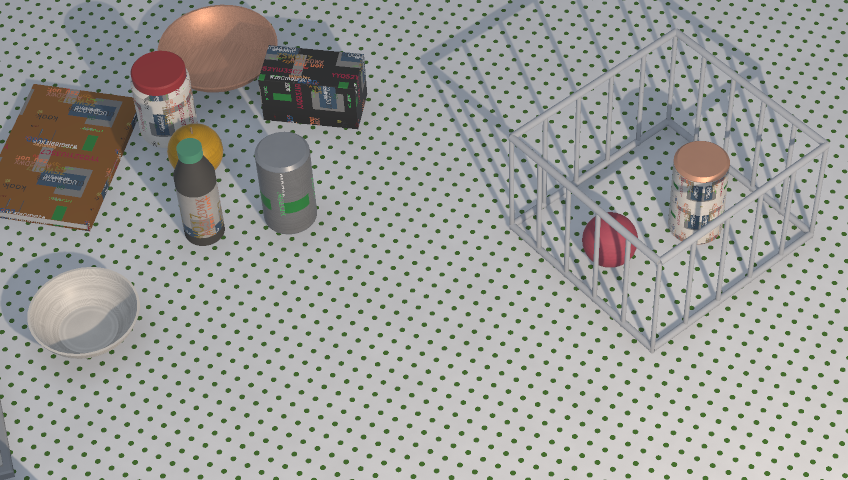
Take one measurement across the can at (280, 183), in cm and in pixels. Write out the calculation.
True size ≈ 6.4 cm
Endpoints: (259, 186), (312, 179)
Size in the image = sqrt((312 - 259)^2 + (186 - 179)^2) = 53 px
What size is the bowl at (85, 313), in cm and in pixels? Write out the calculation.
True size ≈ 12.9 cm
Endpoints: (28, 313), (138, 313)
Size in the image = 138 - 28 = 110 px
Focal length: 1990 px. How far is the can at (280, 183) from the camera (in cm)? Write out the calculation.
Distance from the camera = focal length * true size / size in the image = 1990 * 6.4 / 53 = 240.3 cm
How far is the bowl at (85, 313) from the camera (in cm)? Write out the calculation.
Distance from the camera = focal length * true size / size in the image = 1990 * 12.9 / 110 = 233.4 cm
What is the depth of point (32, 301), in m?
2.35
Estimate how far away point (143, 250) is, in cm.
244.5
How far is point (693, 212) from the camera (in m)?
2.37
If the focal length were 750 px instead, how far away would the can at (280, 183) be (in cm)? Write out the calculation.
Distance from the camera = focal length * true size / size in the image = 750 * 6.4 / 53 = 90.6 cm
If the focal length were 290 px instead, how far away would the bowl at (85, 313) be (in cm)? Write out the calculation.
Distance from the camera = focal length * true size / size in the image = 290 * 12.9 / 110 = 34.0 cm
